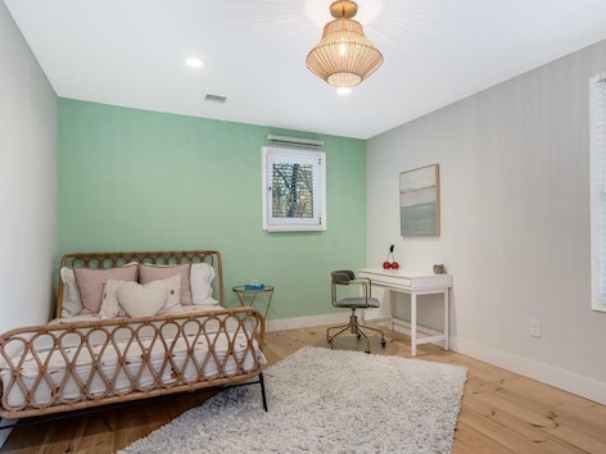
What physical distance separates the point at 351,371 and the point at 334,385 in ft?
1.03

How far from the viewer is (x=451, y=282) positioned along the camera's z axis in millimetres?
3731

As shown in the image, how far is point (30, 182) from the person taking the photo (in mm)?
2765

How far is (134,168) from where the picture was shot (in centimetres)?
404

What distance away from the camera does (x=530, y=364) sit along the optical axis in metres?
2.94

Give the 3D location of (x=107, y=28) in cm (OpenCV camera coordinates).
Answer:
(-119, -121, 251)

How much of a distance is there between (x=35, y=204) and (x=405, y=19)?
2.74 m

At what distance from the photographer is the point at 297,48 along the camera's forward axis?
2.69 m

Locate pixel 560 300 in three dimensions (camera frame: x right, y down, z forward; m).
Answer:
(1.82, 0.52, 2.73)

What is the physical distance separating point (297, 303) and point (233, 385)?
7.34ft

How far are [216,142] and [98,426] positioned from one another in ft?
9.37

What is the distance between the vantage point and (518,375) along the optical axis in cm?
301

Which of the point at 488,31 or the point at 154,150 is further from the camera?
the point at 154,150

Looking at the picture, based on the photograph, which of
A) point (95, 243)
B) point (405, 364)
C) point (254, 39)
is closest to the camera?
point (254, 39)

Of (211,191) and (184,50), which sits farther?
(211,191)

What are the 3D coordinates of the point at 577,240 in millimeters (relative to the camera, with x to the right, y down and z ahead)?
(1869, 92, 2621)

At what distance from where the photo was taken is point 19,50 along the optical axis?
2.55 m

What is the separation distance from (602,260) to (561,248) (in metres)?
0.28

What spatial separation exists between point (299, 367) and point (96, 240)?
2.24 m

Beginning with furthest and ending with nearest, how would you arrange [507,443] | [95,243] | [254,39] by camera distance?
[95,243]
[254,39]
[507,443]

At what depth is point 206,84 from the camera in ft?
11.1

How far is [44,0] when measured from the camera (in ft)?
7.32

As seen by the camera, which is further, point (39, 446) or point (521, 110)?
point (521, 110)
